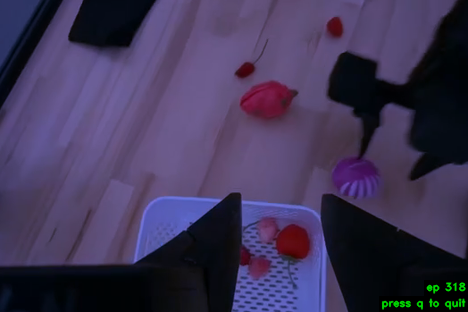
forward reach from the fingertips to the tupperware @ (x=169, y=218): 215 mm
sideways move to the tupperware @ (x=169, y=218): Left by 118 mm
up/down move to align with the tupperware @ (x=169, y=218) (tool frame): Down by 136 mm
